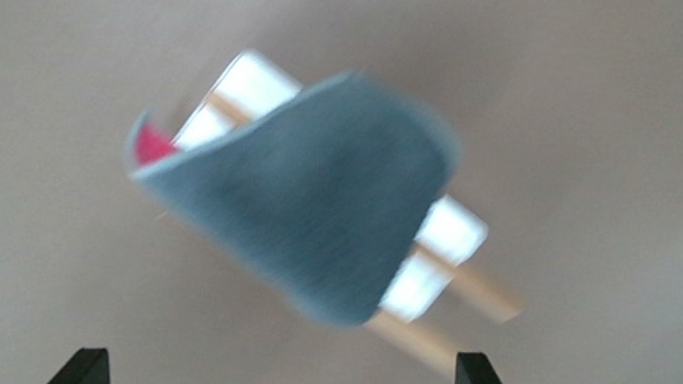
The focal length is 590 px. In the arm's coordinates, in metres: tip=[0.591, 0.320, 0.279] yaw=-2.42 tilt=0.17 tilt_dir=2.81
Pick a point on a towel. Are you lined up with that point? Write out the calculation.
Towel: at (312, 203)
Going straight down, the gripper lands at: (279, 201)
Offset right in the picture ≈ 0.017 m
Offset up in the picture ≈ -0.002 m
Picture right, in the arm's axes = (cos(yaw), sin(yaw)) = (cos(-2.42), sin(-2.42)) = (-0.751, -0.661)
Picture up, in the arm's axes = (-sin(yaw), cos(yaw)) = (0.661, -0.751)
Move = offset right · picture right + offset up · picture up = 0.017 · (-0.751, -0.661) + (-0.002) · (0.661, -0.751) = (-0.014, -0.010) m
New position = tip + move = (0.591, 0.320) + (-0.014, -0.010) = (0.577, 0.310) m
Length of the move = √((-0.014)² + (-0.010)²) = 0.017 m
Lined up (within 0.02 m)? 0.017 < 0.02, so yes
